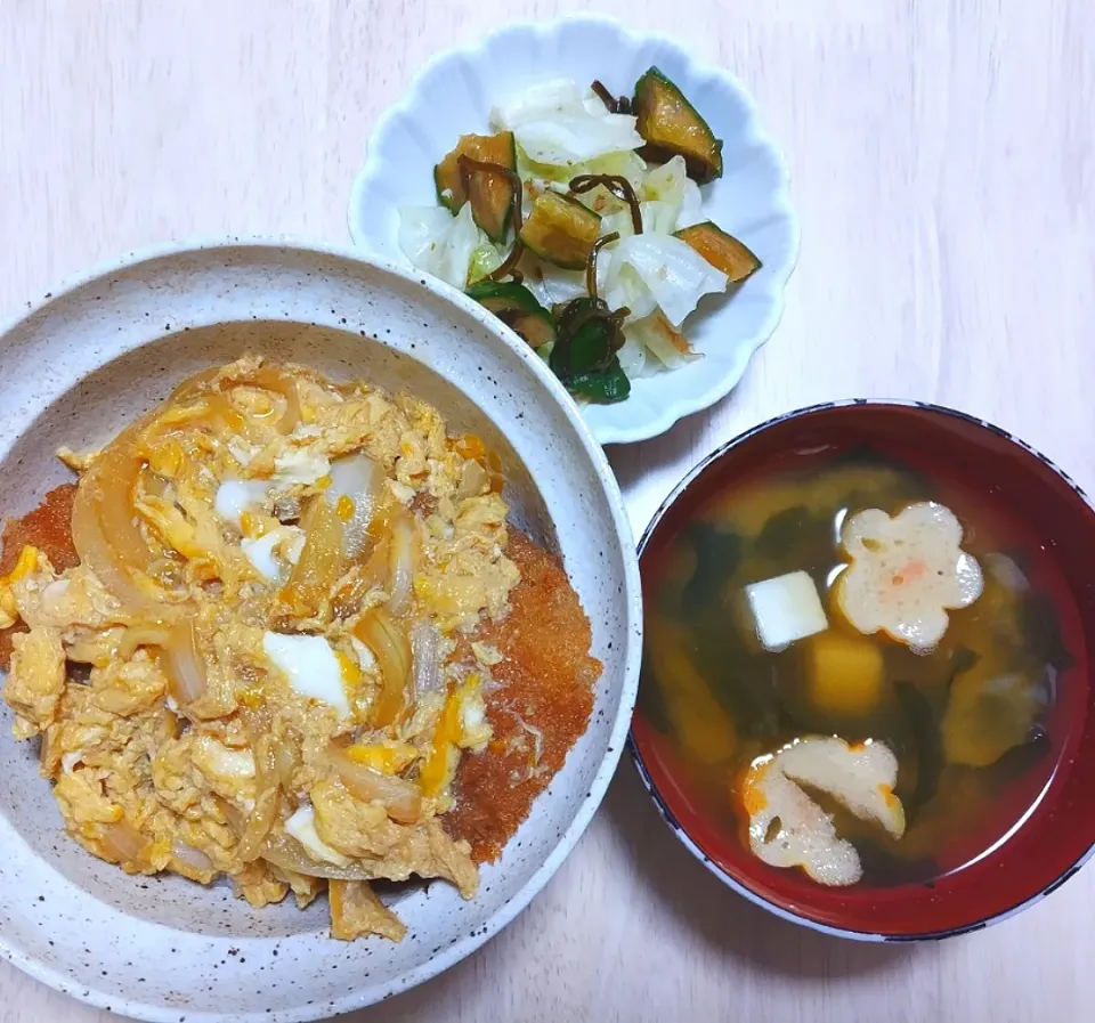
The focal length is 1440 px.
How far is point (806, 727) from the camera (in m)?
0.336
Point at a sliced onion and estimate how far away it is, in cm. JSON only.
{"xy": [110, 552], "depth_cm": 30.2}
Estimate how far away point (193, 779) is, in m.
0.297
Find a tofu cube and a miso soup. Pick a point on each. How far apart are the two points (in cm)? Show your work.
Tofu cube: pixel (785, 609), depth ≈ 33.8 cm
Miso soup: pixel (859, 676), depth ≈ 33.8 cm
Offset in the image plane ≈ 2.3 cm
Depth offset = 33.8 - 33.8 = 0.0 cm
Total distance = √(offset in the image plane² + depth offset²) = √(2.3² + 0.0²) = 2.3 cm
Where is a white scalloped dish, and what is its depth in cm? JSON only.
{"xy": [619, 68], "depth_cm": 36.2}
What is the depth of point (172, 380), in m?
0.316
